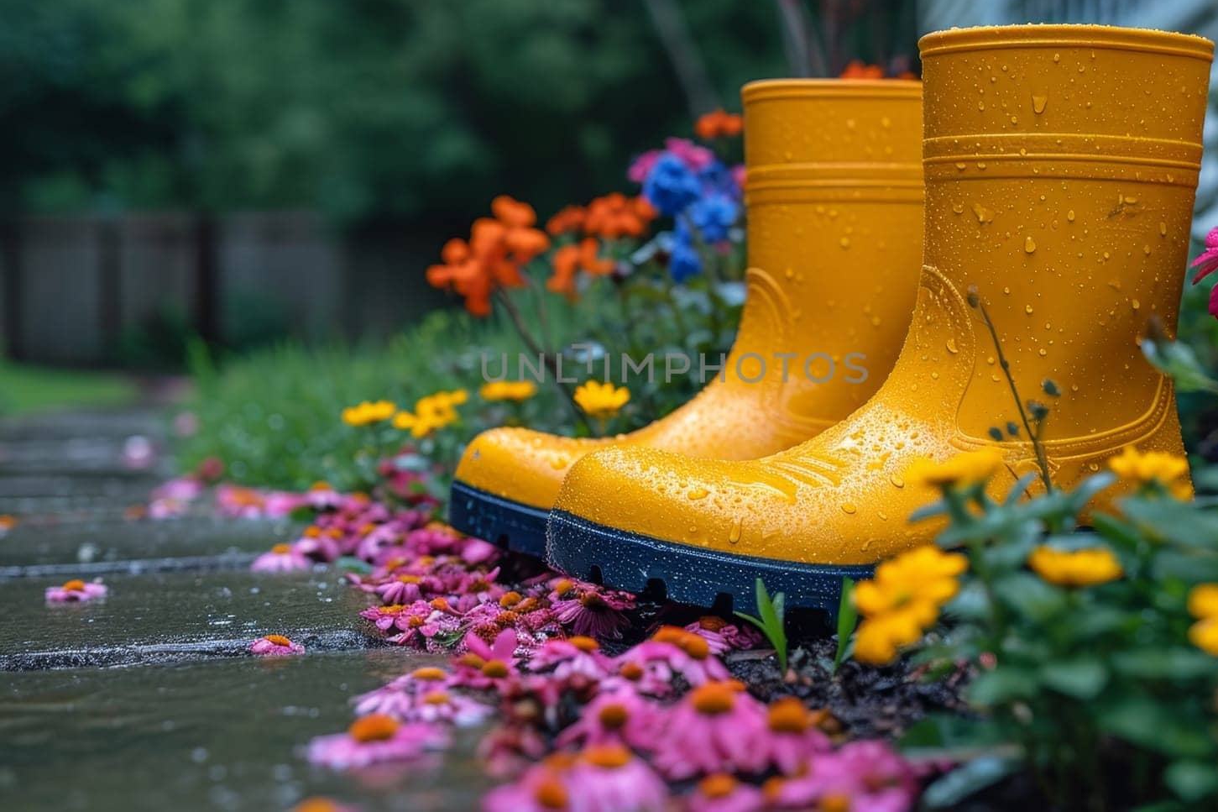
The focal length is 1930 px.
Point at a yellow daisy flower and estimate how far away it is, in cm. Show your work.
Pixel: (903, 601)
Edges: (854, 657), (947, 553)
Apparent span = sqrt((947 - 854)^2 + (657 - 553)^2) = 140 px
True span ≈ 4.7 cm
Distance from the camera = focal length * true span / apparent span = 1930 * 4.7 / 140 = 64.8 cm
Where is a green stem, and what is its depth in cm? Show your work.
Pixel: (1018, 401)
Edges: (980, 299), (1052, 493)
Apparent span = sqrt((1052 - 980)^2 + (493 - 299)^2) = 207 px
True span ≈ 8.4 cm
Distance from the camera = focal length * true span / apparent span = 1930 * 8.4 / 207 = 78.3 cm
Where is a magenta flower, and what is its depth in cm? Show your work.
Pixel: (376, 742)
Edges: (308, 751), (446, 733)
Apparent span = sqrt((446 - 308)^2 + (751 - 733)^2) = 139 px
True span ≈ 5.1 cm
Distance from the camera = focal length * true span / apparent span = 1930 * 5.1 / 139 = 70.8 cm
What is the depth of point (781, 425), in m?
1.042
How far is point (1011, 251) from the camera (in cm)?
88.5
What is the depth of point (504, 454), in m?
1.025
